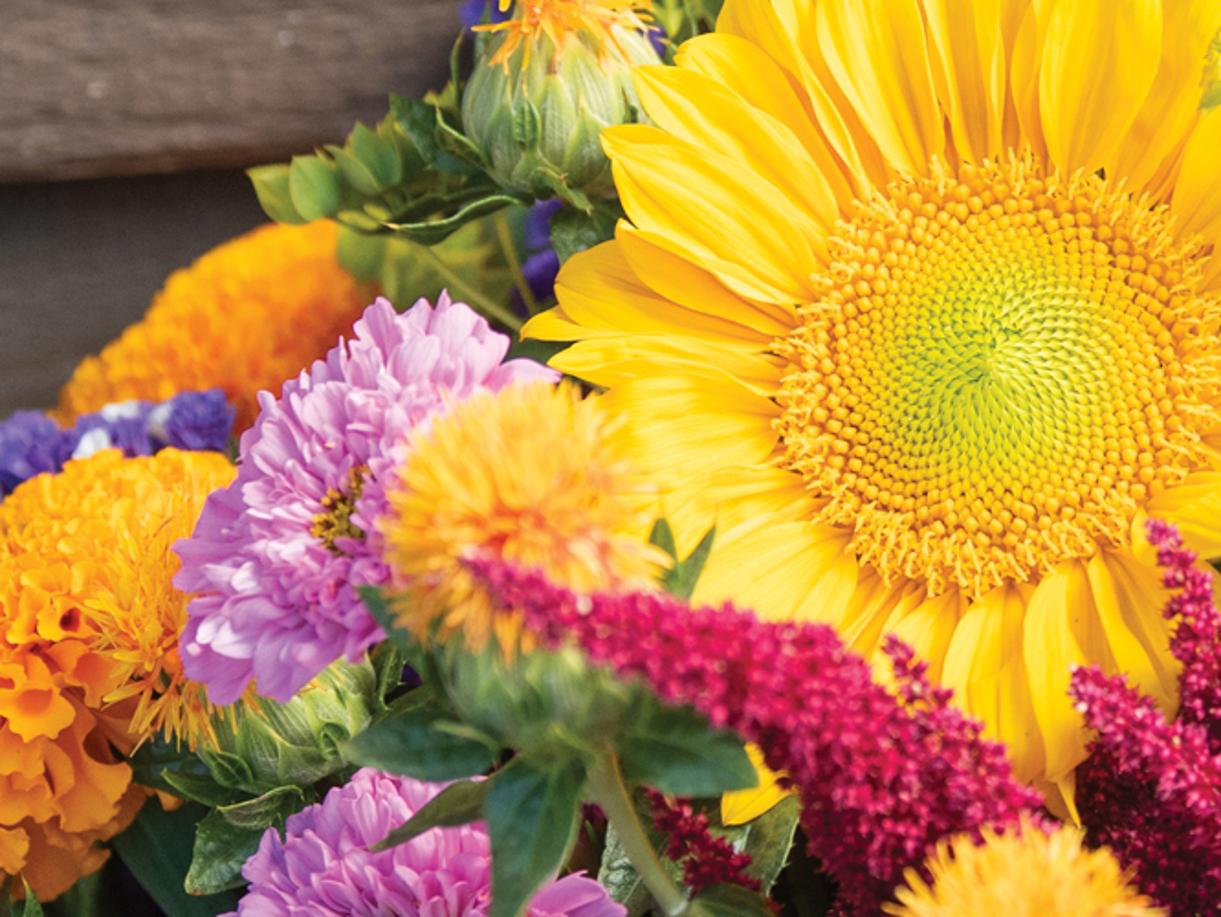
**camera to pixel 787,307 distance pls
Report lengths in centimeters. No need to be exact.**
I'd say 23 cm.

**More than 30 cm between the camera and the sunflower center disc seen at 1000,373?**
no

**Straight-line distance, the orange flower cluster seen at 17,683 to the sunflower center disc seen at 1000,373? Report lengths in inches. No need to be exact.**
Somewhere around 6 in.

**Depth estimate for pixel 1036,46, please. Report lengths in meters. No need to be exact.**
The depth is 0.21 m.

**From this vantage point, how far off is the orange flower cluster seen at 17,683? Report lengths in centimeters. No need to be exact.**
24 cm from the camera.

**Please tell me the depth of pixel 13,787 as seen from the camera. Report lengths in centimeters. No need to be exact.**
Roughly 25 cm from the viewpoint.

